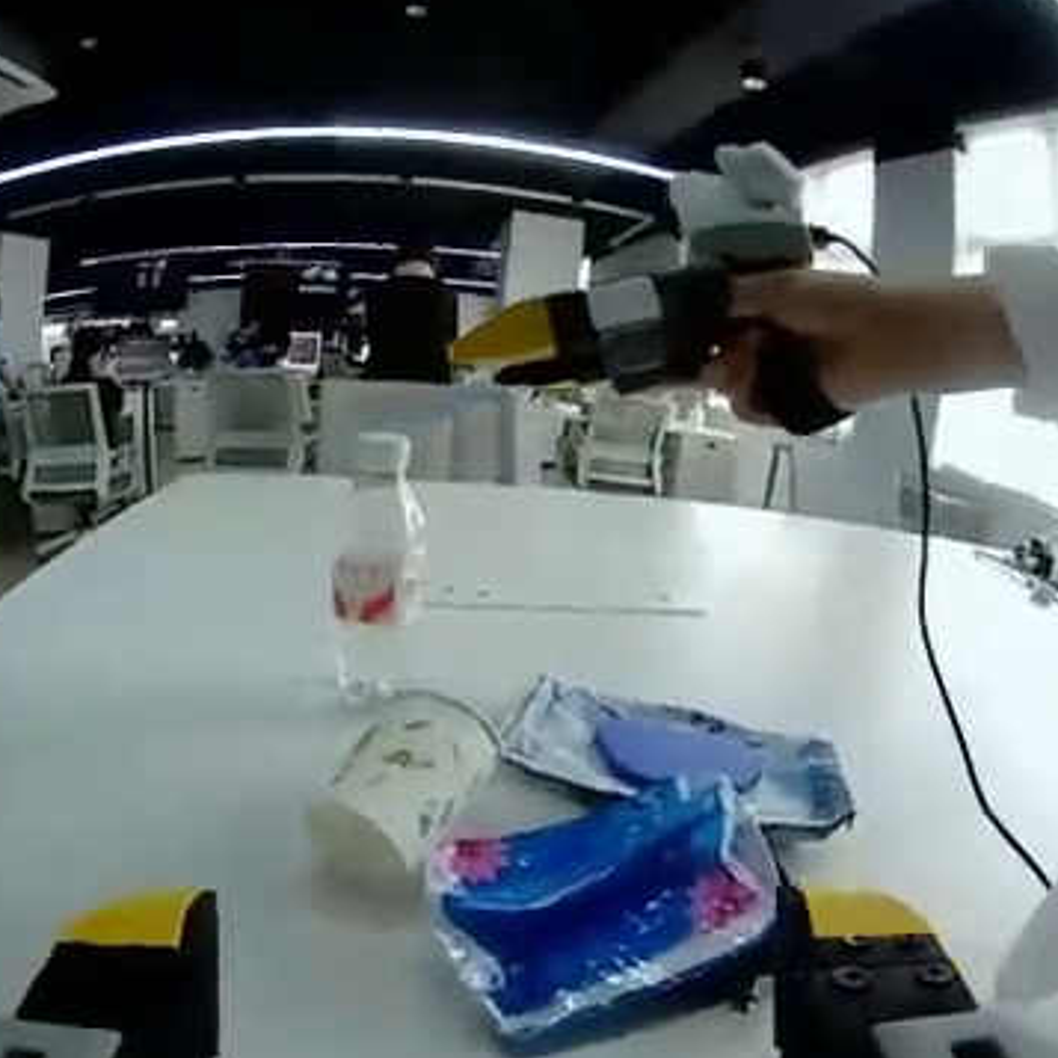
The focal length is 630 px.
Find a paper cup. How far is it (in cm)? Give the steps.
Location: (422, 760)
Edges: (349, 751), (449, 821)
Size in the image = sqrt((449 - 349)^2 + (821 - 751)^2) = 122 px
True size ≈ 5.5 cm
Distance from the camera = focal length * true size / size in the image = 630 * 5.5 / 122 = 28.4 cm
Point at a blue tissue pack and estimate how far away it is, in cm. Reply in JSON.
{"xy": [585, 920], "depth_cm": 22.9}
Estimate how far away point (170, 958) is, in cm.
7.9
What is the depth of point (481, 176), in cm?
439.3
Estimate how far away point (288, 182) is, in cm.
422.5
